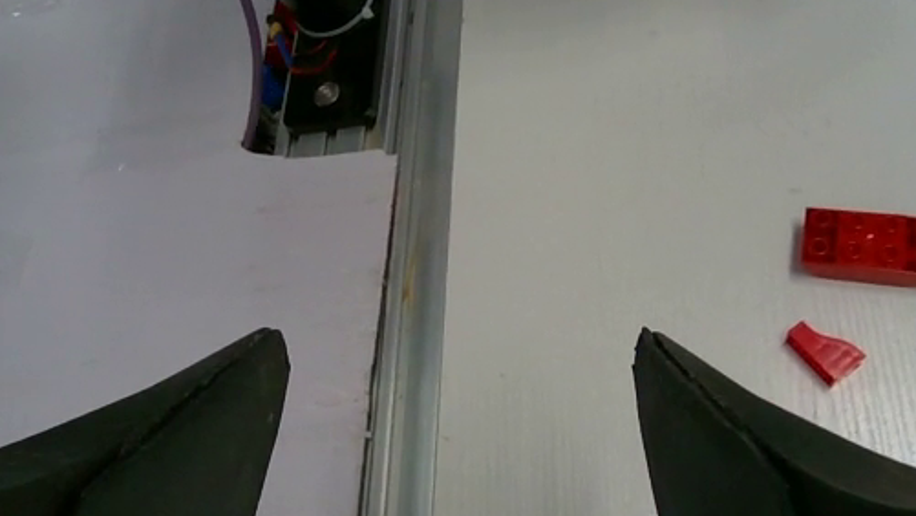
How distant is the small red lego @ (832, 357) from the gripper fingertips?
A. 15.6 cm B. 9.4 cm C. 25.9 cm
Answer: C.
